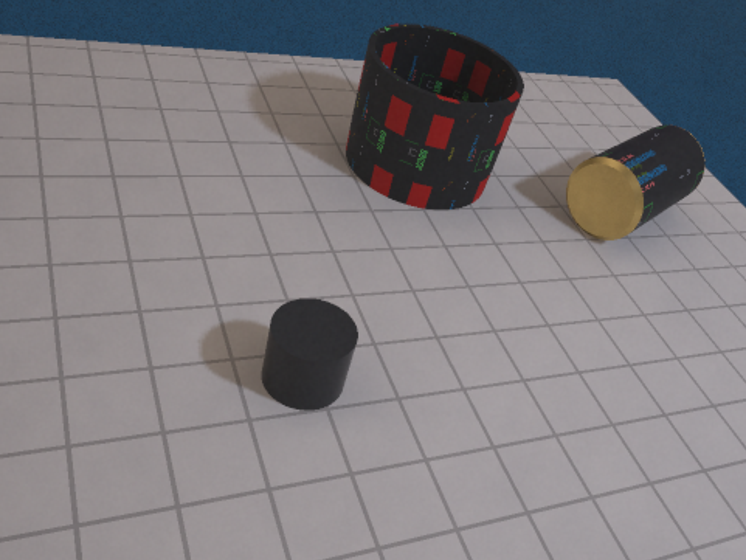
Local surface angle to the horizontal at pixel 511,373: 0°
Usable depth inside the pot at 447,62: 8.2 cm
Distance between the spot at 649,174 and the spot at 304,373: 32.6 cm
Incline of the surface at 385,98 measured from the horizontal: 90°
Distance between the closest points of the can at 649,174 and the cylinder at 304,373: 26.0 cm
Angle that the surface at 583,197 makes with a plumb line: 0°
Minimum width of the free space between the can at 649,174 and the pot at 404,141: 5.9 cm
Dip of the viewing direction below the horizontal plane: 40°
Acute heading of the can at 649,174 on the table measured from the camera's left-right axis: 45°
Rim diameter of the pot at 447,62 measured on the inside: 10.8 cm
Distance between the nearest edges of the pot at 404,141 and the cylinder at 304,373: 17.0 cm
